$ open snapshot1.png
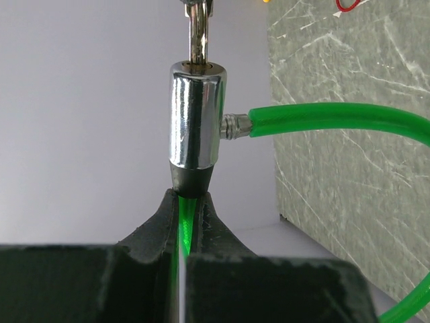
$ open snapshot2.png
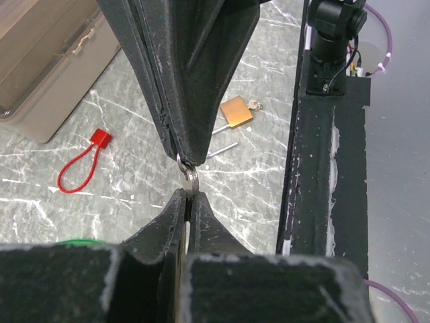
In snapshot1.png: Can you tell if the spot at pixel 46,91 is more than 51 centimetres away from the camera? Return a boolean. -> True
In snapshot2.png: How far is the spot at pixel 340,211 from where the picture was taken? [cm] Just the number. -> 45.0
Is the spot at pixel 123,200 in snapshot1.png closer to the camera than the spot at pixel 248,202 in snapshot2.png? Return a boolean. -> False
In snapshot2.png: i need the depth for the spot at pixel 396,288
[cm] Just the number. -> 39.5
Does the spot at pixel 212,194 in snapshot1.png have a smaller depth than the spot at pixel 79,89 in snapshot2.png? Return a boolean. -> False
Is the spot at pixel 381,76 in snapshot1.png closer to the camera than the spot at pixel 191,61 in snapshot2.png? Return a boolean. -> False
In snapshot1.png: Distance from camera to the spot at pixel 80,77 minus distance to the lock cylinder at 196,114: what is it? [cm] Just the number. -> 59.2
